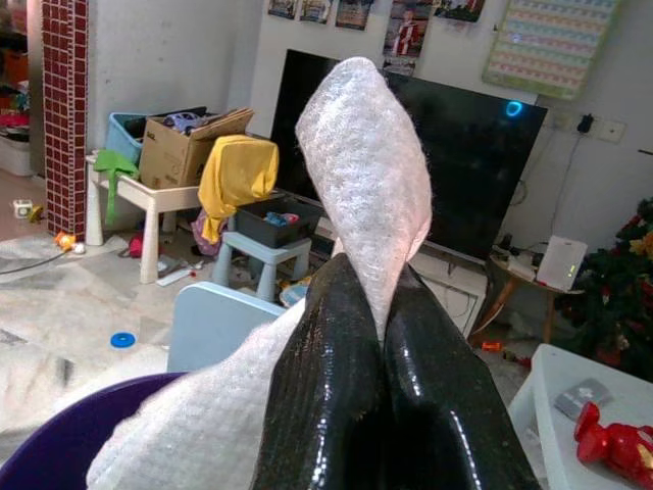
Roughly how far is point (212, 204) from point (127, 325) in the actual scene?
Answer: 506 mm
Judge whether point (365, 159) lies more than 42 mm away from the camera. True or false?
Answer: true
What's nearer the camera in this picture, point (374, 179) or point (222, 317)?
Answer: point (374, 179)
Point (127, 325): how much farther than point (386, 125)?
Answer: 1311 mm
I want to know how far point (529, 384) is from the camera.
Answer: 1017 mm
depth from camera for point (212, 204)
Answer: 1534 mm
Tell me the distance between point (222, 317) and point (386, 125).
Answer: 504 mm
